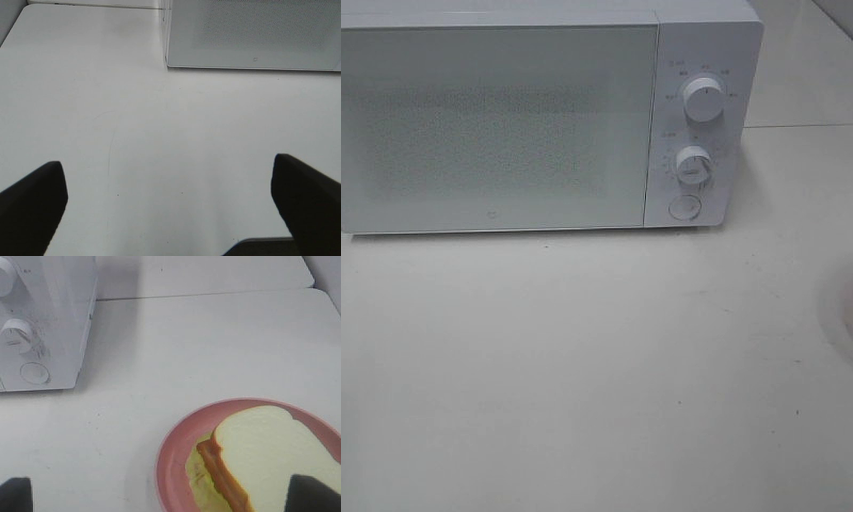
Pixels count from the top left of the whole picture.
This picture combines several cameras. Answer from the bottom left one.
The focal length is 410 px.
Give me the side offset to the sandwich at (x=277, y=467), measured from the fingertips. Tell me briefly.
Estimate: 117 millimetres to the right.

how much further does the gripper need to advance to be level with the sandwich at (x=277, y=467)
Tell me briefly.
237 millimetres.

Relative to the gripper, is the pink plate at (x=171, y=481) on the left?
No

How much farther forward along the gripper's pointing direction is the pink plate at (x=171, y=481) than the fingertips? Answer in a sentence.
That'd be 275 millimetres.

